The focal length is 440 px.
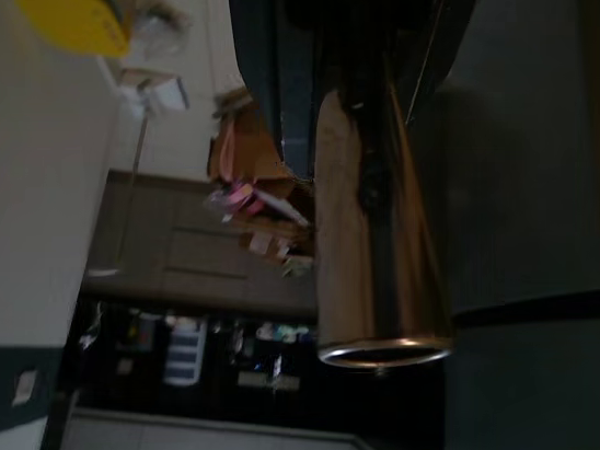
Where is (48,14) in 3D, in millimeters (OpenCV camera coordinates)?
(-511, -428, 870)

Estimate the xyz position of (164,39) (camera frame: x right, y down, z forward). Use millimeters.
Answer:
(-393, -537, 1250)

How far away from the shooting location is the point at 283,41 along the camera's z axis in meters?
0.067

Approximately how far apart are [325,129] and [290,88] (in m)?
0.014

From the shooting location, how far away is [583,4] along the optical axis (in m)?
0.757

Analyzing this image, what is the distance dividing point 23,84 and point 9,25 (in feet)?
0.373

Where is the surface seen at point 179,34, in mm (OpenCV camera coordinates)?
(-350, -552, 1247)

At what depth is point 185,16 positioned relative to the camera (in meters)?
1.213

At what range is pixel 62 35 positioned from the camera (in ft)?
3.024

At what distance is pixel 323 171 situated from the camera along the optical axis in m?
0.063

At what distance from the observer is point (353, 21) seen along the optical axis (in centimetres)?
6.5

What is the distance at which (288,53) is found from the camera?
2.69 inches

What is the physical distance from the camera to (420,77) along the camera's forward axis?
7.4 centimetres

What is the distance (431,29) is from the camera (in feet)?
0.228

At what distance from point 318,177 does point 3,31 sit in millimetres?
1022
